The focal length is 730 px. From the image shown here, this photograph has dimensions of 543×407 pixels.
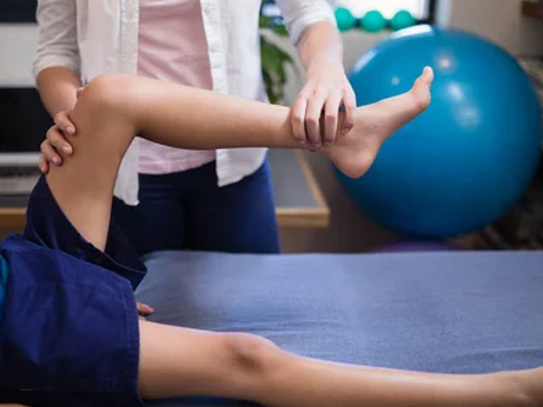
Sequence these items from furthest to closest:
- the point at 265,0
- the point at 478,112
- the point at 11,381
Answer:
the point at 265,0 > the point at 478,112 > the point at 11,381

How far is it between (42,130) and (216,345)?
119cm

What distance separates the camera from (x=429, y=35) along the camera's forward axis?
2062mm

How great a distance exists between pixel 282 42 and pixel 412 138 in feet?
2.54

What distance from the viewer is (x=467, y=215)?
203cm

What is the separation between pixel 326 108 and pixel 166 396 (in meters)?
0.52

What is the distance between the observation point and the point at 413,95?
1247 millimetres

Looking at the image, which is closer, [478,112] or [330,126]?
[330,126]

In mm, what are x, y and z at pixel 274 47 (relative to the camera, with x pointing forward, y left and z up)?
(2256, -8, 478)

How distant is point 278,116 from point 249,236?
498mm

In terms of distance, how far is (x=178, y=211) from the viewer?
1512mm

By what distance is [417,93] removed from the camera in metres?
1.25

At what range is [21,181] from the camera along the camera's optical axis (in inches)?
78.5

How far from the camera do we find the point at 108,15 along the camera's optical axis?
4.26ft

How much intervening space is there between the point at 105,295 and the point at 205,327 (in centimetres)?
27

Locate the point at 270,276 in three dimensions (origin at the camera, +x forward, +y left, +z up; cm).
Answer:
(157, 0, -16)

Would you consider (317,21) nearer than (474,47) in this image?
Yes

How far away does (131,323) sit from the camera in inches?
44.7

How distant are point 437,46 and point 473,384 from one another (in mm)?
1136

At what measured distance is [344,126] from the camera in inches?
46.8

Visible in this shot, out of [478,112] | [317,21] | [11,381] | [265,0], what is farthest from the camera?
[265,0]

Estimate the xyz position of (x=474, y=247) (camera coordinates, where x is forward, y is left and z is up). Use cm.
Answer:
(285, -78, -17)
